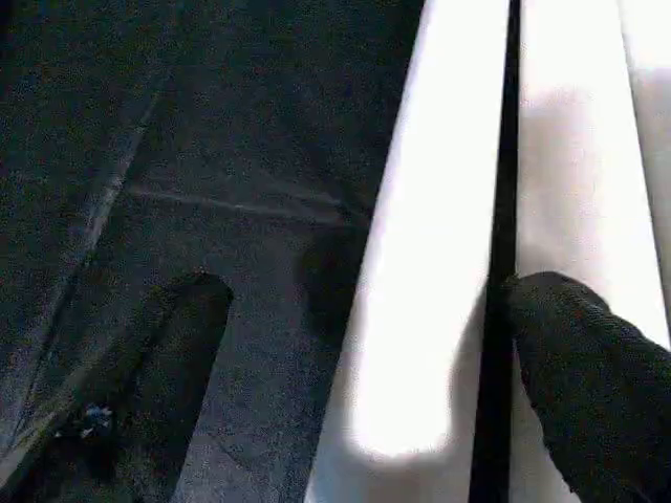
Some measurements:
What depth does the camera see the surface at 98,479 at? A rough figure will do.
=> 6 centimetres.
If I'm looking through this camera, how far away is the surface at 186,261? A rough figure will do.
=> 18 centimetres.
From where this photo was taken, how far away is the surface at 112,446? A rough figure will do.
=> 6 centimetres.
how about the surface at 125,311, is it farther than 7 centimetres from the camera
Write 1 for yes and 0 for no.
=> 1
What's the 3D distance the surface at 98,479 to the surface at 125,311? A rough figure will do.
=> 12 centimetres.
